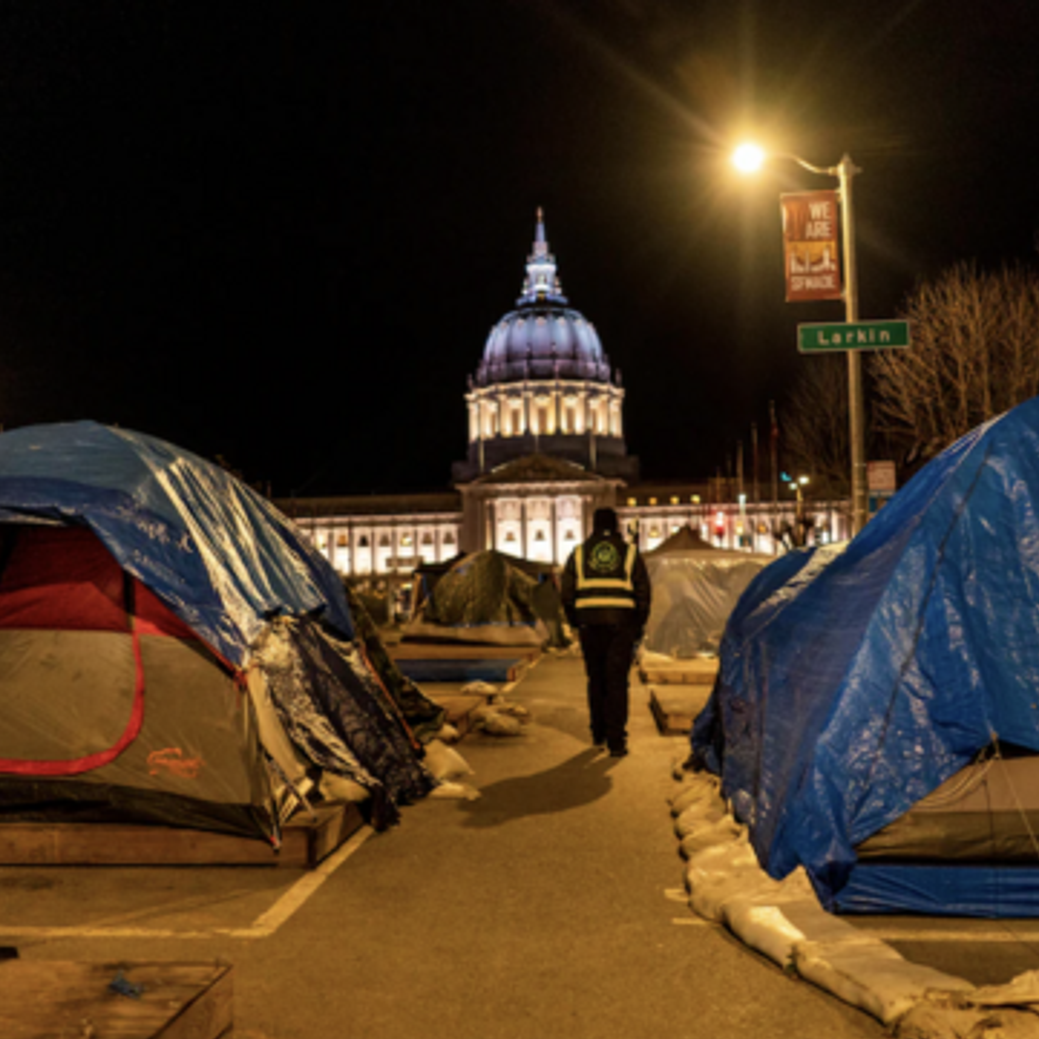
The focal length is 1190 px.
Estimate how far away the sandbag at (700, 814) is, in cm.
693.9
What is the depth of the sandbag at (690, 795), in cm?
757.4
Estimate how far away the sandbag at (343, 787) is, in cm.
696.1
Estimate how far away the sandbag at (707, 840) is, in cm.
637.1
